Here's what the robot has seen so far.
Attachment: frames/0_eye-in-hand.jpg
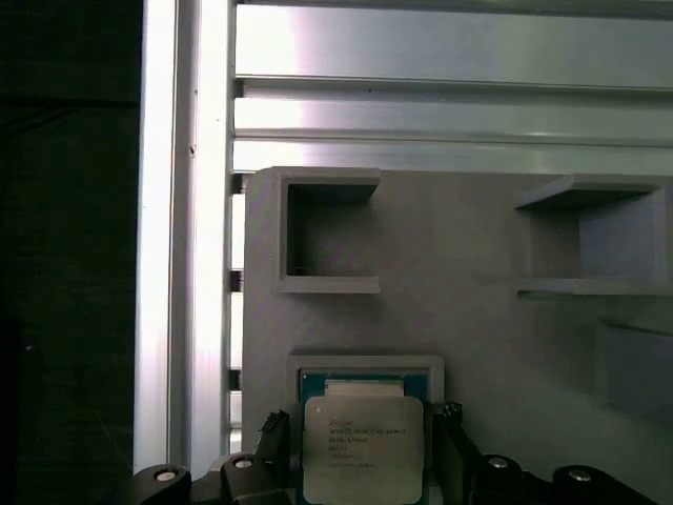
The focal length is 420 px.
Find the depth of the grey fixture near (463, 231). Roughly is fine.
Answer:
Approx. 0.17 m.
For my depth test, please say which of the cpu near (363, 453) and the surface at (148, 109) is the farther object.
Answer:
The surface at (148, 109).
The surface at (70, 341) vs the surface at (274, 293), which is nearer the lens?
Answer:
The surface at (274, 293).
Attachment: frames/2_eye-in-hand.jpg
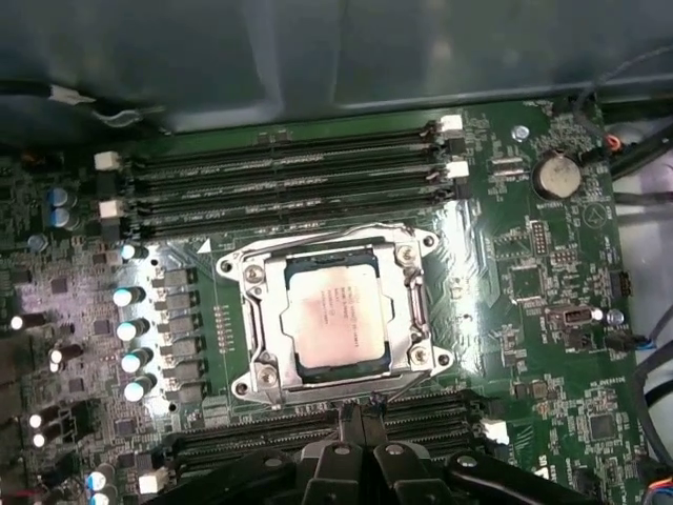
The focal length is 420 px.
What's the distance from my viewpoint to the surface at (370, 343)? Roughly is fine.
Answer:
Approx. 0.19 m.
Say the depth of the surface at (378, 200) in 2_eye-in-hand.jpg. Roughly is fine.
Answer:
Approx. 0.19 m.
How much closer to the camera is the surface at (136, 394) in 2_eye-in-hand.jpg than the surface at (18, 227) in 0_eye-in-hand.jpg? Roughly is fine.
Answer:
0.80 m.
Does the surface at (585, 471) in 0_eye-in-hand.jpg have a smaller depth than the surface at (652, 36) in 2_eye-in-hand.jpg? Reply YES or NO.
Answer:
YES.
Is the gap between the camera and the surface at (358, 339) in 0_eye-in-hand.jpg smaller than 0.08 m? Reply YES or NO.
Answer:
NO.
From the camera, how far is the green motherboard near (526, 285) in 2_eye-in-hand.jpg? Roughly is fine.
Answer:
Approx. 0.20 m.
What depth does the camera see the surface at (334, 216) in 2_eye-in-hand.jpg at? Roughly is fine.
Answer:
Approx. 0.19 m.
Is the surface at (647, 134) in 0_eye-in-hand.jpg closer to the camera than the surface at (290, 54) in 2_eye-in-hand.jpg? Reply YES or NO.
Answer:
NO.
